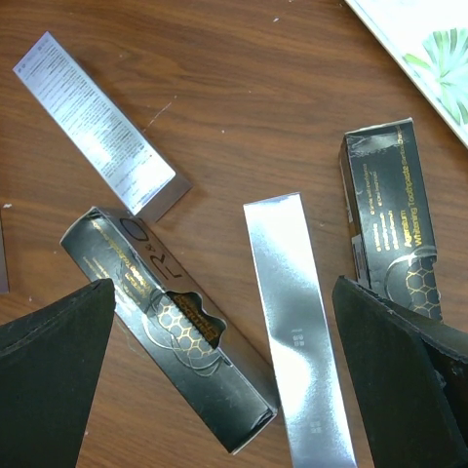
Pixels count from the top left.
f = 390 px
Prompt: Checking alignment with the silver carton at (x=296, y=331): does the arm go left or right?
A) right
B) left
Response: A

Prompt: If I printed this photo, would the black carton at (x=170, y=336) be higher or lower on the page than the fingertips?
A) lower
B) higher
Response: A

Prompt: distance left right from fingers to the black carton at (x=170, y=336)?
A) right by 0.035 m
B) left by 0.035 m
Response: B

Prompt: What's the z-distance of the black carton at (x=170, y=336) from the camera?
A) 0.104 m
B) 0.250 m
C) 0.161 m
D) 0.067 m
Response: B

